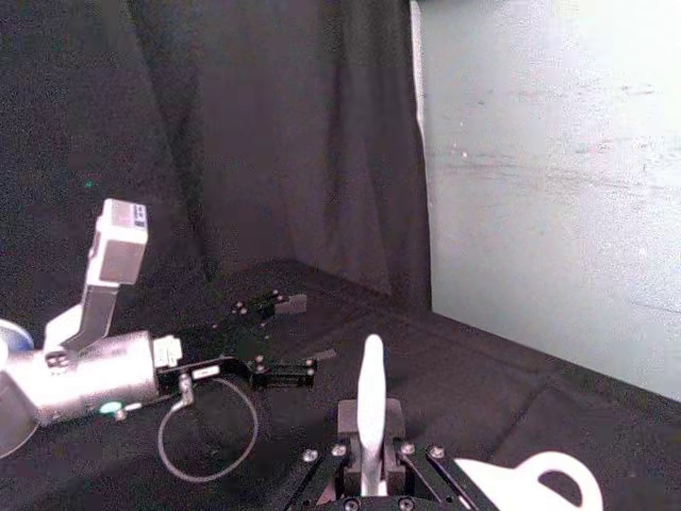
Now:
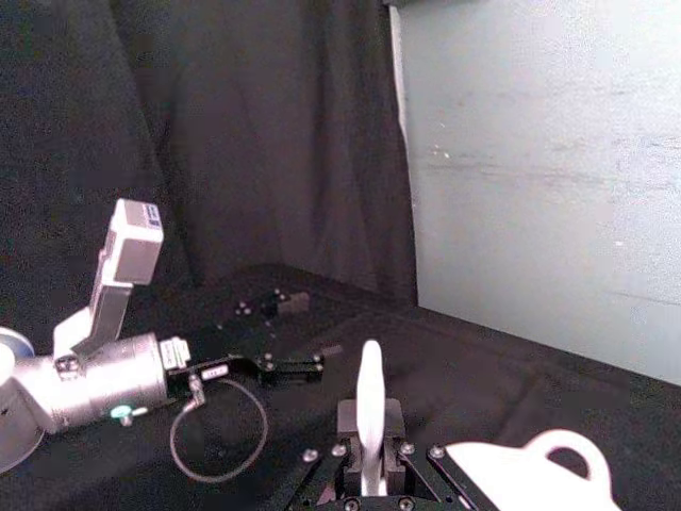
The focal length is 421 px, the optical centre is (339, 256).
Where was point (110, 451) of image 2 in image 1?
[106, 442]
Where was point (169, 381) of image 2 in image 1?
[160, 379]
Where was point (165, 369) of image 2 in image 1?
[155, 368]
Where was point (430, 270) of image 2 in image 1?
[444, 272]
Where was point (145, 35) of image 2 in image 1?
[161, 29]
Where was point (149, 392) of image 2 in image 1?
[139, 389]
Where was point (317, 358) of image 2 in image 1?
[309, 362]
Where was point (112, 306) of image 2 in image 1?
[98, 305]
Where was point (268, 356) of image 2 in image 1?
[260, 358]
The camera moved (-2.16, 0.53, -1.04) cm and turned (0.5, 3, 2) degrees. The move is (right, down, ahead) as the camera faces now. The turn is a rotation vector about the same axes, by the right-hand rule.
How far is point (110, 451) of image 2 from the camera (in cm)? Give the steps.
Same point in image 1: (106, 442)
Lens distortion: small
Without the rotation = (106, 442) rotated by (-0.5, -3, -2) degrees = (82, 461)
Disparity in x = 82 - 110 = -28 px
Pixels from centre = 82 - 339 = -257 px
Depth = (focal length * move right - pixels from centre * move ahead) / disparity = (421 * (-2.16) - (-257) * (-1.04)) / (-28) = (-909.36 - 267.28) / (-28) = -1176.64 / (-28) = 42.0 cm
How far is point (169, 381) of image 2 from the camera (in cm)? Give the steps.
Same point in image 1: (160, 379)
Lens distortion: small
Without the rotation = (160, 379) rotated by (-0.5, -3, -2) degrees = (137, 393)
Disparity in x = 137 - 169 = -32 px
Pixels from centre = 137 - 339 = -202 px
Depth = (focal length * move right - pixels from centre * move ahead) / disparity = (421 * (-2.16) - (-202) * (-1.04)) / (-32) = (-909.36 - 210.08) / (-32) = -1119.44 / (-32) = 35.0 cm
